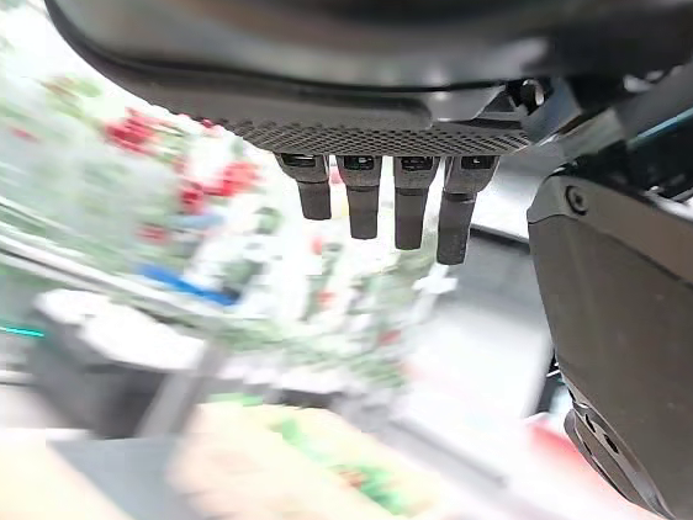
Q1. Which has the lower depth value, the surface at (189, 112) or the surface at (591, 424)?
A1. surface at (189, 112)

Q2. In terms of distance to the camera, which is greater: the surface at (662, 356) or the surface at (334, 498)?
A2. surface at (334, 498)

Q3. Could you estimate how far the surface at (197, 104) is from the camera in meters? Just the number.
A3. 0.064

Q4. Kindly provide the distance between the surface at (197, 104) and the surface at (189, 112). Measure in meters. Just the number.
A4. 0.004

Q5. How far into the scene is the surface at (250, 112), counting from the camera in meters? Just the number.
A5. 0.065

